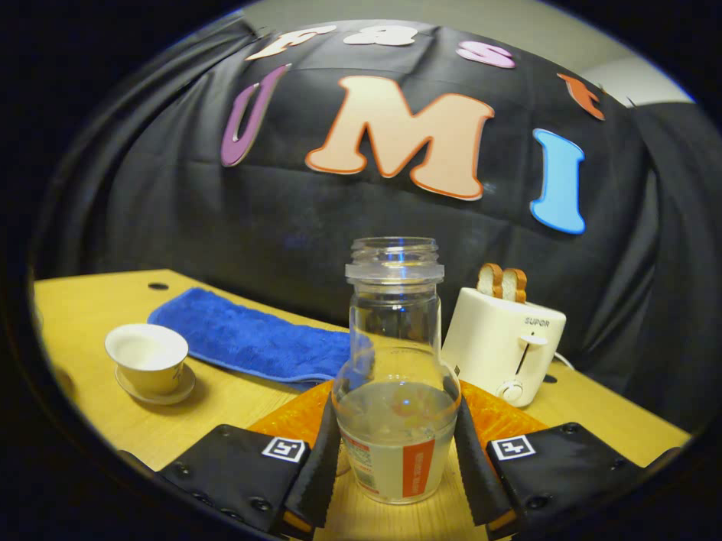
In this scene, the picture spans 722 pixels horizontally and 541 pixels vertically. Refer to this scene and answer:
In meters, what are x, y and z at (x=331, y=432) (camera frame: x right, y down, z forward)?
(-0.017, 0.082, 0.087)

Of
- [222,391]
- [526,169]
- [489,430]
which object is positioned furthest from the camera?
[526,169]

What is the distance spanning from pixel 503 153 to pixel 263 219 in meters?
0.598

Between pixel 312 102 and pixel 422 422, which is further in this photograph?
pixel 312 102

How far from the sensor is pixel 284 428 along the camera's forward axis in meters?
0.082

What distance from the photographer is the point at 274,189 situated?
1.754 feet

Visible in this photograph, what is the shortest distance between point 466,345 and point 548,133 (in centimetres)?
65.2

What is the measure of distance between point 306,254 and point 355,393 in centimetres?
47.3

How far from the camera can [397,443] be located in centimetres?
8.0

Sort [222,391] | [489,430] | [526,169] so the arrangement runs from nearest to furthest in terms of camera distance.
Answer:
1. [489,430]
2. [222,391]
3. [526,169]

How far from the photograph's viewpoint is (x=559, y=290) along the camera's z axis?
454 mm

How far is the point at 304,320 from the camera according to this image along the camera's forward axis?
560 millimetres

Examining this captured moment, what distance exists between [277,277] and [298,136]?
0.395 meters

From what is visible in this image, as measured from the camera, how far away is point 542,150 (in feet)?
1.376

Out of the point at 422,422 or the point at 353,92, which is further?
the point at 353,92

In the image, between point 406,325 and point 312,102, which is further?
point 312,102

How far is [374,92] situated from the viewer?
1.514ft

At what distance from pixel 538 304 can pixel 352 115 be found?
68.9 centimetres

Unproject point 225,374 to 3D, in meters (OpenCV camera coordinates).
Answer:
(-0.198, 0.161, 0.277)

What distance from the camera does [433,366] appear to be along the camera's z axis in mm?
97

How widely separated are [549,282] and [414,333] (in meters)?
0.558

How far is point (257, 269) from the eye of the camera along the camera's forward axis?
0.569 metres

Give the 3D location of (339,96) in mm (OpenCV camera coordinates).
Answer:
(-78, -502, 476)
